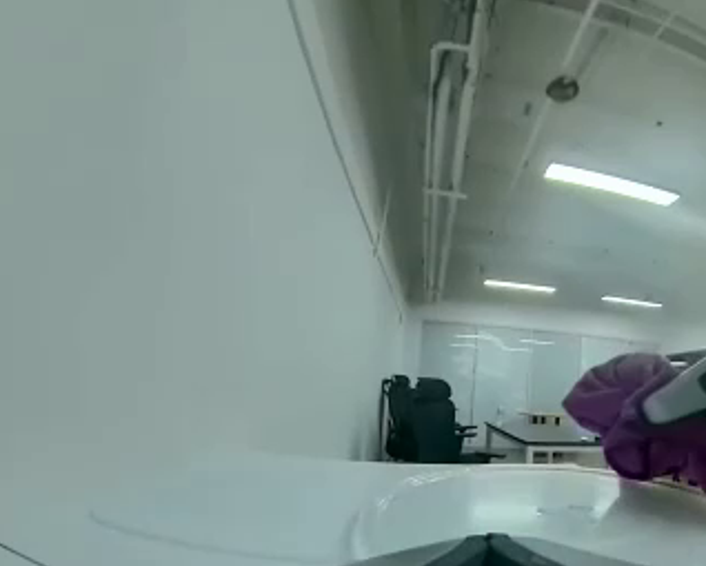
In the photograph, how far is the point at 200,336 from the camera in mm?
773

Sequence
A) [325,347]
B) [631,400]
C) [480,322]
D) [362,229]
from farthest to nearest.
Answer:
[480,322] > [362,229] > [325,347] > [631,400]

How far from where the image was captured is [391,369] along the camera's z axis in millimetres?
4252

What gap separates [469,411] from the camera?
474.9cm

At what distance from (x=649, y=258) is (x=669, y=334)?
140.4 centimetres

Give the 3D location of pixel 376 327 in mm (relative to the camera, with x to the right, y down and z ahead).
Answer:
(200, 393, 3069)

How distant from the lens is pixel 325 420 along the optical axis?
1644 millimetres

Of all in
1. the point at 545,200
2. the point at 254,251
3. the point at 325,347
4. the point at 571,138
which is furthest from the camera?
the point at 545,200

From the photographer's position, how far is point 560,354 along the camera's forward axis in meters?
4.506

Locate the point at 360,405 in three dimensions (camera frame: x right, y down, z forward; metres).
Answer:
(0.026, 0.926, 2.523)

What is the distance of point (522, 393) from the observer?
14.920 ft

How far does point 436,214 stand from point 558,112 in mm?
1488

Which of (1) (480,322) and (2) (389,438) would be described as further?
(1) (480,322)

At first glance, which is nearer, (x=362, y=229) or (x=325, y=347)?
(x=325, y=347)

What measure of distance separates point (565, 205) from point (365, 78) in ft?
10.757

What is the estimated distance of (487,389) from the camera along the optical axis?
4.749 m

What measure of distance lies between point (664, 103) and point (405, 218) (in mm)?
3091

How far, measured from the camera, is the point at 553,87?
1.661 meters

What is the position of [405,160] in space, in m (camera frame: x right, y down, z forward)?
(0.505, -1.336, 3.724)

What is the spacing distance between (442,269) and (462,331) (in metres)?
1.214

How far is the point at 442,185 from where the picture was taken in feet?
9.101

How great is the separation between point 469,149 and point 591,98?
1383mm

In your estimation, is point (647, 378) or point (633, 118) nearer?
point (647, 378)
